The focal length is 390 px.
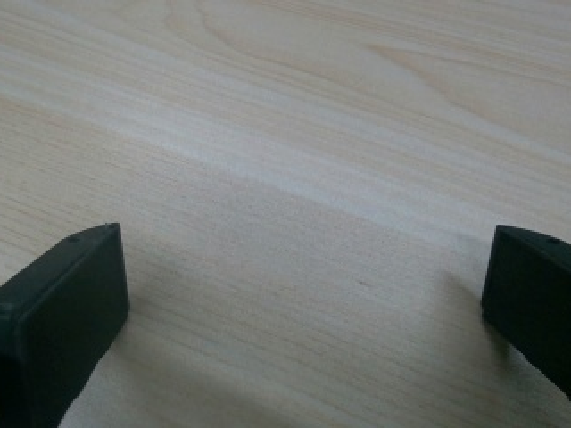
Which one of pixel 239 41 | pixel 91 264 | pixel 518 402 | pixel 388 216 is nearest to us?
pixel 91 264

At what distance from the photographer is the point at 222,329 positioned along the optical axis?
0.313ft

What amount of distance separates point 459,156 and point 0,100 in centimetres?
15.2

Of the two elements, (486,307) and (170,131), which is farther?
(170,131)

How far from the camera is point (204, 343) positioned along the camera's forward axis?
9.3cm

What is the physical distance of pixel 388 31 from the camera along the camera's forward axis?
14.9 centimetres

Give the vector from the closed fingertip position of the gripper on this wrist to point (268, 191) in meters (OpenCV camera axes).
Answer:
(-0.009, -0.013, 0.001)

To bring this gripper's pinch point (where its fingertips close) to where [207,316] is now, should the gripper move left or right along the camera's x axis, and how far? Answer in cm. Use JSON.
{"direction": "left", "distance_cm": 2.3}

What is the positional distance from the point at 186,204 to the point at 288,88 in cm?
5.5

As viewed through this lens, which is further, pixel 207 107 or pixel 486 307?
pixel 207 107

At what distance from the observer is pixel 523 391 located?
0.092 meters

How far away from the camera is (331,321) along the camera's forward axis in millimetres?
97

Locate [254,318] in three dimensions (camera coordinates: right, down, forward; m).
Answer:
(-0.008, 0.026, 0.097)

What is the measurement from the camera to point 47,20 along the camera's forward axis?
14.6 centimetres

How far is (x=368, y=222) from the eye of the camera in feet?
0.363

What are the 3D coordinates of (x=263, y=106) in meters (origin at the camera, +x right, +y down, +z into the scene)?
(-0.008, -0.036, 0.129)

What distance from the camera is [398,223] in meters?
0.111

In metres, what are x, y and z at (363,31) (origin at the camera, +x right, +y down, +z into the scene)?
(0.029, -0.070, 0.148)

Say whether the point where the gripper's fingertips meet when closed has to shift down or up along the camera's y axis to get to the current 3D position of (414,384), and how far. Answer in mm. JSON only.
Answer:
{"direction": "down", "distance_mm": 33}

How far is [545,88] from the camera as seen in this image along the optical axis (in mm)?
137

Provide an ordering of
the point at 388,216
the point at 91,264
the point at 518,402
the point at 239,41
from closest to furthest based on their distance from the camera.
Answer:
the point at 91,264 < the point at 518,402 < the point at 388,216 < the point at 239,41

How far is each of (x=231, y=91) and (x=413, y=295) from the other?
0.087m

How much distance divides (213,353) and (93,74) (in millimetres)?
106

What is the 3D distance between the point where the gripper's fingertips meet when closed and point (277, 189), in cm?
1.5

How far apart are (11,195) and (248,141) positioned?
0.072 meters

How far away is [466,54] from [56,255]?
0.147 m
